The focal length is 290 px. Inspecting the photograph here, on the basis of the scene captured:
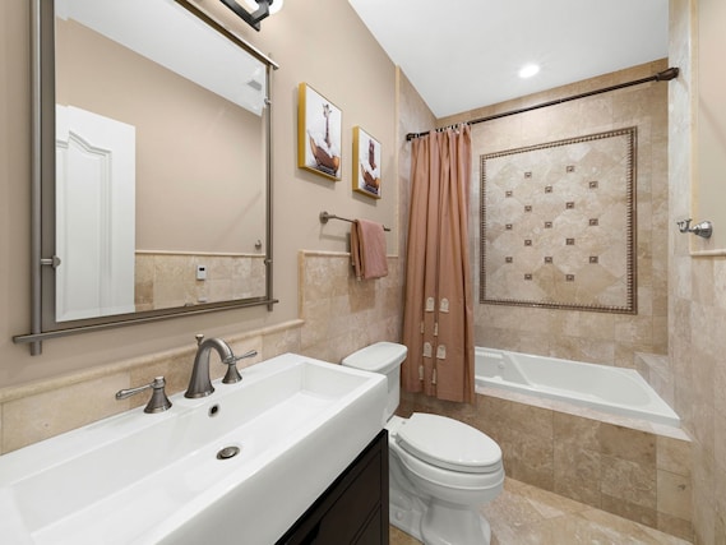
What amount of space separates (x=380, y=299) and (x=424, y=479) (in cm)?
96

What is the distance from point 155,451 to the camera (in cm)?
69

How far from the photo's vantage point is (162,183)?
853mm

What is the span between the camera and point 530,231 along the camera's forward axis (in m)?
2.38

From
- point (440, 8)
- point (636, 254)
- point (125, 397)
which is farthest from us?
point (636, 254)

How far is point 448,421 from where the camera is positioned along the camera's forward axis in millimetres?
1454

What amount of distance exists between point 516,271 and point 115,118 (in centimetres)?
258

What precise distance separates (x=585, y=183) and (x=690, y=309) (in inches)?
47.9

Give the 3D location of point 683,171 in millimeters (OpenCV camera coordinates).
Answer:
(1554, -489, 1397)

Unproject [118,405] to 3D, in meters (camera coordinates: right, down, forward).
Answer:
(-0.60, 0.33, 0.74)

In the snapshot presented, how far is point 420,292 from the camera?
2.04m

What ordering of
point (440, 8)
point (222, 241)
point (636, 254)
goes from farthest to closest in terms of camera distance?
1. point (636, 254)
2. point (440, 8)
3. point (222, 241)

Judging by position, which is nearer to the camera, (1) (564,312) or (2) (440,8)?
(2) (440,8)

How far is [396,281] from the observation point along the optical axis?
2.07m

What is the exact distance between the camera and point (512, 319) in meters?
2.46

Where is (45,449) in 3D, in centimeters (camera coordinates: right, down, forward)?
(-63, 35, 60)

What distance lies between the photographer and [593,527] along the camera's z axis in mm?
1409

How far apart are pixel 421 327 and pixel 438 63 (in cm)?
182

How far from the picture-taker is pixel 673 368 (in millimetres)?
1536

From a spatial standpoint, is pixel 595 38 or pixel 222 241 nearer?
pixel 222 241

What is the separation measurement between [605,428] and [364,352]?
1302 mm

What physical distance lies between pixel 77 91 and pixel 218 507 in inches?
35.9
